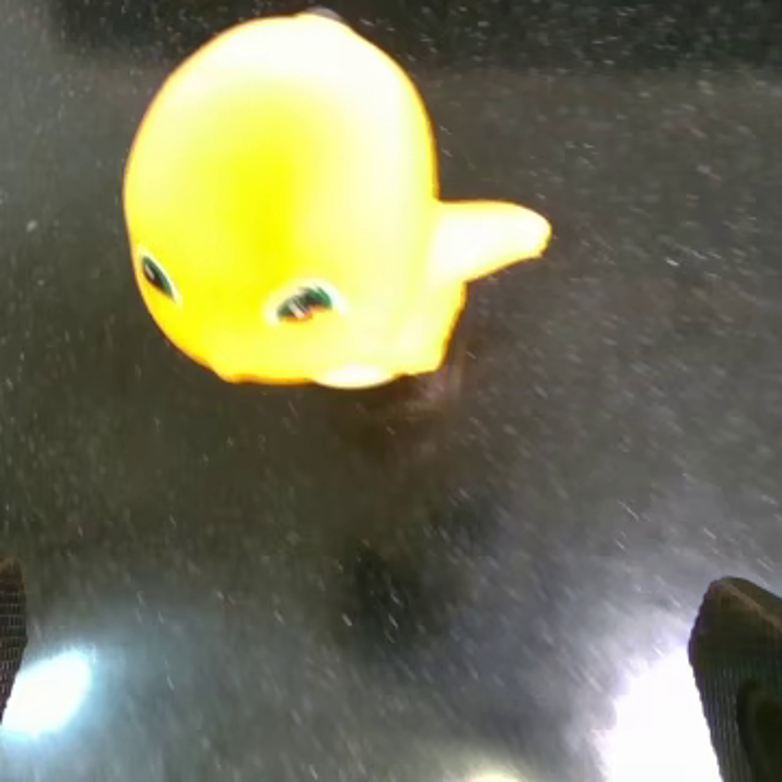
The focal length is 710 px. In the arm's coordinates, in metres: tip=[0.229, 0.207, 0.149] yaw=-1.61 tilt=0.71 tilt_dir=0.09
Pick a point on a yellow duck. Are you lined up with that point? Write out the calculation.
Yellow duck: at (285, 207)
Spot straight below the gripper: (399, 604)
Gap right in the image ≈ -0.010 m
Gap up in the image ≈ 0.072 m
Image right, in the arm's axes = (cos(yaw), sin(yaw)) = (cos(-1.61), sin(-1.61)) = (-0.039, -0.999)
Image up, in the arm's axes = (-sin(yaw), cos(yaw)) = (0.999, -0.039)
Move = gap right * image right + gap up * image up = -0.010 * (-0.039, -0.999) + 0.072 * (0.999, -0.039) = (0.072, 0.007) m
Goal = tip + move = (0.229, 0.207) + (0.072, 0.007) = (0.301, 0.214) m
Distance to move = sqrt(0.072^2 + 0.007^2) = 0.072 m
Lined up (within 0.02 m)? 0.072 >= 0.02, so no
